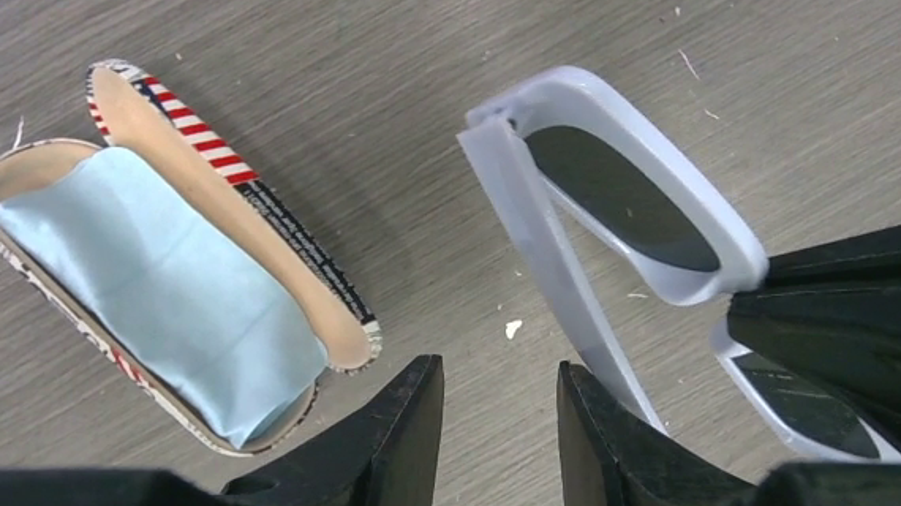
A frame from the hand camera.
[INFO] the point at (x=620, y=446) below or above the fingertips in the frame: Below.
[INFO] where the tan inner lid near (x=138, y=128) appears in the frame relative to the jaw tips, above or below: Above.
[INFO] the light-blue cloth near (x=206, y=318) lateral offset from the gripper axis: 130 mm to the left.
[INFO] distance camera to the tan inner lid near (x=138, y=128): 256 mm.
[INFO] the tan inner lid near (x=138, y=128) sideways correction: 152 mm to the left.
